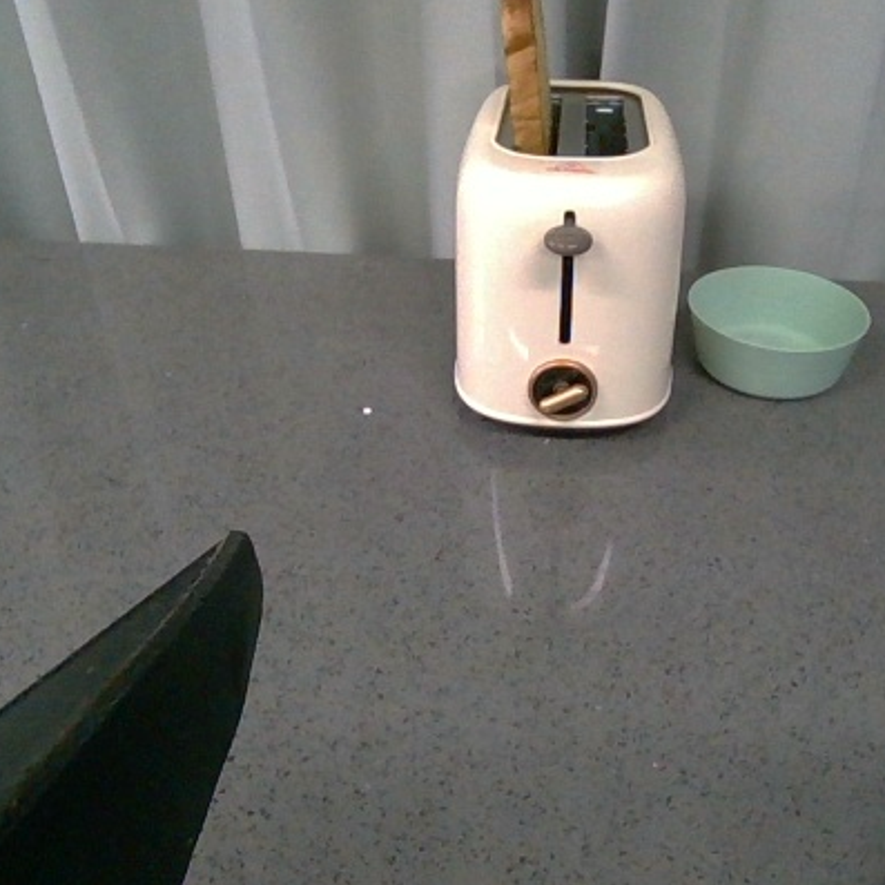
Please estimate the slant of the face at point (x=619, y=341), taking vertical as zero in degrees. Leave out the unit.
1
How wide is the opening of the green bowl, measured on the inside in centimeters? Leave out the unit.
12
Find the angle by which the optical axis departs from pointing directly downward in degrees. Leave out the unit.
55
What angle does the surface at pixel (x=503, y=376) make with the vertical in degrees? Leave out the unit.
1
